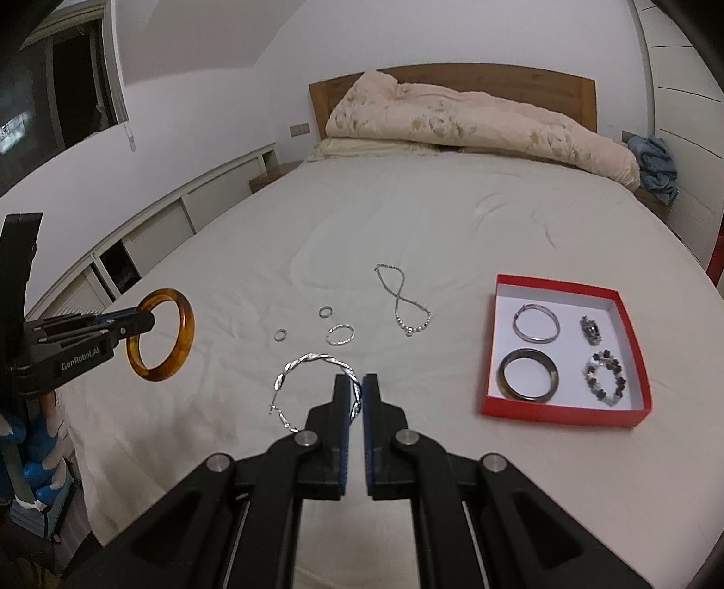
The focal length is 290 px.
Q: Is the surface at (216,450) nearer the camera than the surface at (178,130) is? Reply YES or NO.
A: YES
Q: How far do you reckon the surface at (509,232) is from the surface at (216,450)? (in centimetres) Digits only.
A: 62.9
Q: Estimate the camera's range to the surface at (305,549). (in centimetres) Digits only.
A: 17.0
